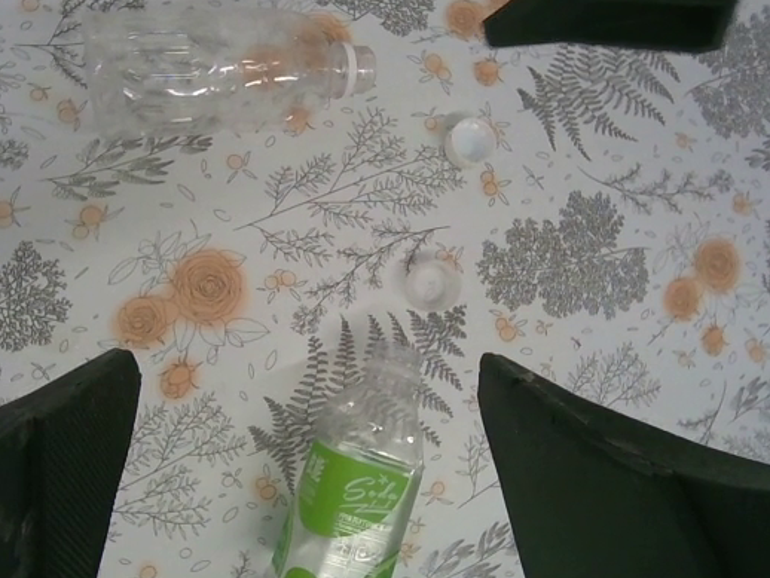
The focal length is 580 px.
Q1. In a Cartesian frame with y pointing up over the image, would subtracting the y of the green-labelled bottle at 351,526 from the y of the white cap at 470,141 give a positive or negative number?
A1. positive

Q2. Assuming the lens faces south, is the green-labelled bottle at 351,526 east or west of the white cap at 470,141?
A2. east

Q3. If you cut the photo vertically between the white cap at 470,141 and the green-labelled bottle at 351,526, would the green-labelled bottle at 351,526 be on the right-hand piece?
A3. no

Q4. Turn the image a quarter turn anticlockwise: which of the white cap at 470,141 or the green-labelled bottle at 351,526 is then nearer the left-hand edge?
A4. the white cap

